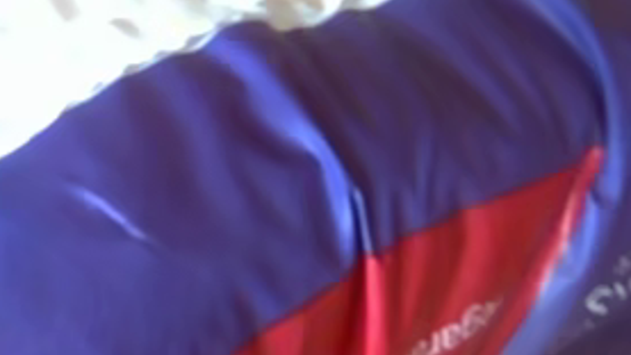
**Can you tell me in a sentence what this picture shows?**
It's a blurry close-up of a shiny, crinkled purple and red packet.

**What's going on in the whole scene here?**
A glossy, wrinkled packet fills most of the view, with a large purple area and a red section that has some pale lettering on it. A bright whitish surface shows past its crinkled edge, and the picture is quite blurry.

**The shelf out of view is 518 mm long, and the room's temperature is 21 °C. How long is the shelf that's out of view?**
The shelf is 518 mm long.

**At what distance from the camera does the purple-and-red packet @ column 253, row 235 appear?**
5.5 cm, roughly.

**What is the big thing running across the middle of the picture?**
It's a shiny, crinkled plastic-looking packet.

